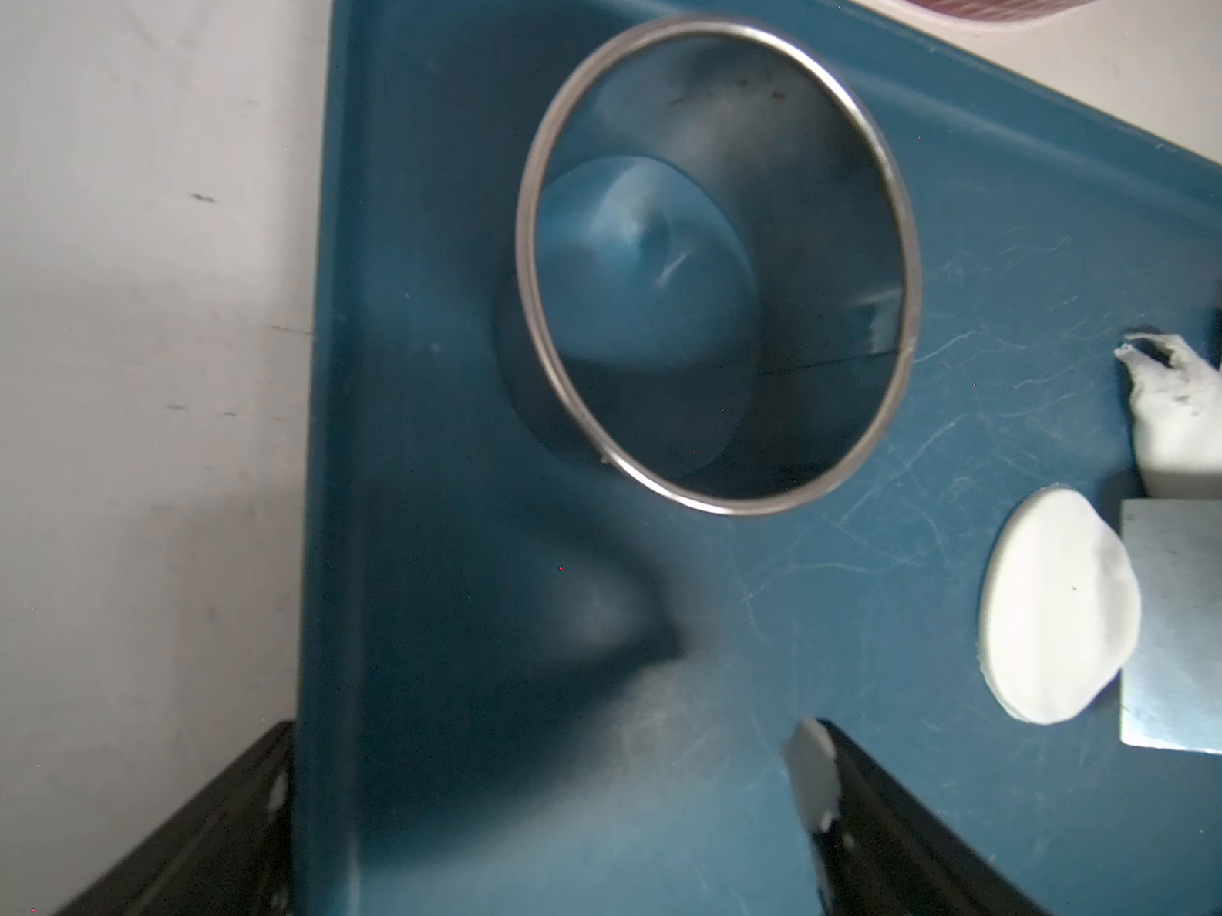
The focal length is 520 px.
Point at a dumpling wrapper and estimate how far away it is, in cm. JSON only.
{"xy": [1059, 600], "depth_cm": 16.2}
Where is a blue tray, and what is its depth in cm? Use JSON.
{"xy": [571, 651], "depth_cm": 11.1}
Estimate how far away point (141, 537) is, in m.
0.089
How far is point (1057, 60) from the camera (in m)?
0.168
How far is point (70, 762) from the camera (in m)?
0.087
